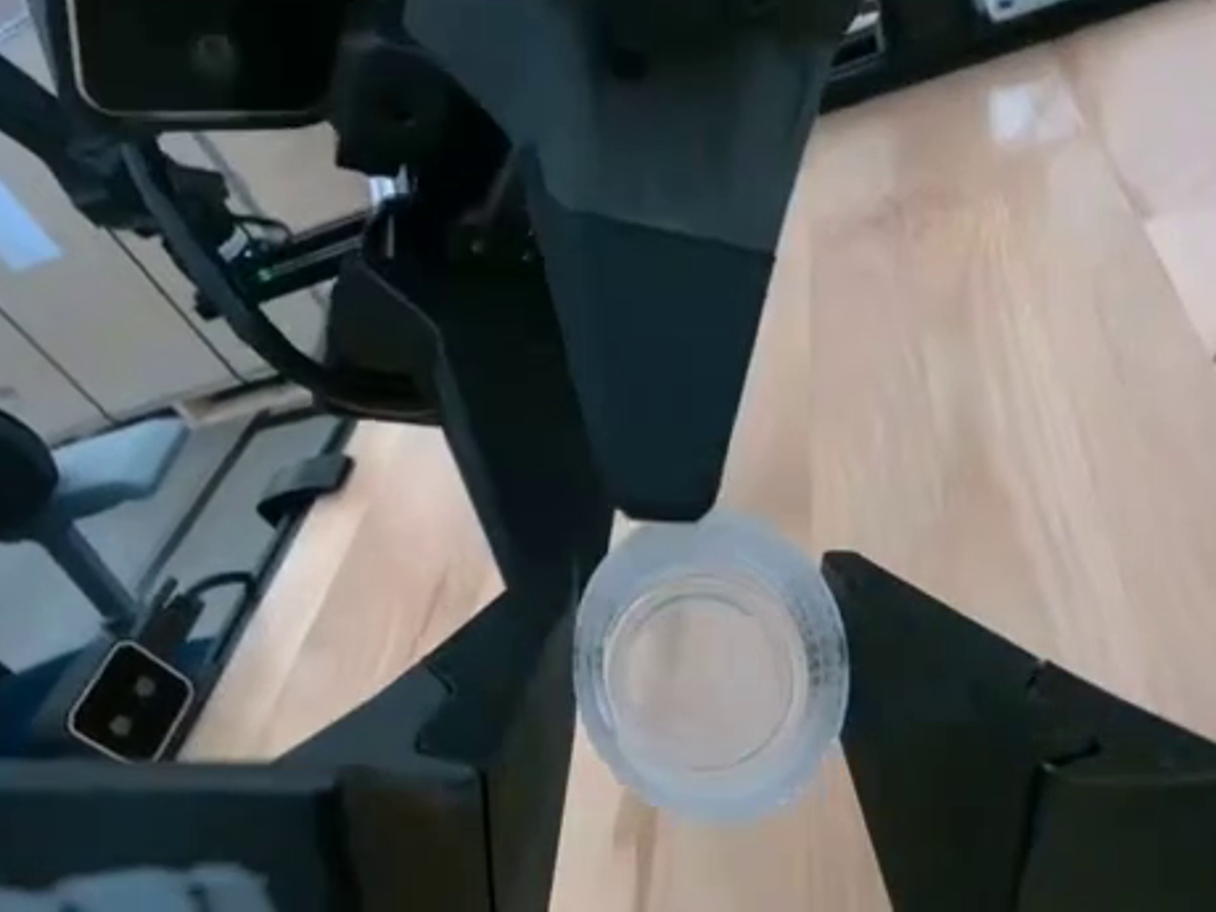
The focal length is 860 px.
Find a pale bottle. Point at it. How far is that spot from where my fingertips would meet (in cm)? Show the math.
Where the fingertips would meet: pixel (694, 589), depth ≈ 10.9 cm
Pale bottle: pixel (712, 659), depth ≈ 9.8 cm
Forward = object depth − fingertip depth = 9.8 − 10.9 = -1.1 cm
Right of the fingertips ≈ 0.1 cm
Down from the fingertips ≈ 0.6 cm
Distance = √(forward² + right² + down²) = √((-1.1)² + 0.1² + 0.6²) = 1.3 cm
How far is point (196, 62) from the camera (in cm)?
14.3
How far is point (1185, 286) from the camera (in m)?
0.322
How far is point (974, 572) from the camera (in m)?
0.274
